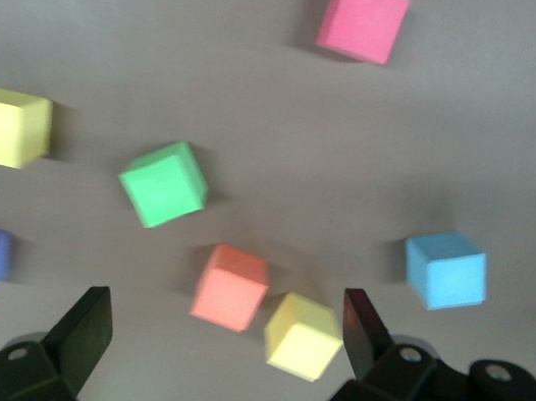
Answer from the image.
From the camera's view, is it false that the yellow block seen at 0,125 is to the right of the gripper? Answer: yes
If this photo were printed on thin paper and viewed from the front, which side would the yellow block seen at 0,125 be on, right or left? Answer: left
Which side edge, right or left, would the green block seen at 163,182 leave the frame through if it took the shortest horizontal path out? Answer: left
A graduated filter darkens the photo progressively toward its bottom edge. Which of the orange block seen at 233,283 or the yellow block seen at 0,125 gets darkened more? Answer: the orange block
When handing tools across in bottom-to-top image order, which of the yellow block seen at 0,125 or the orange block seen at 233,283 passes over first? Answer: the orange block
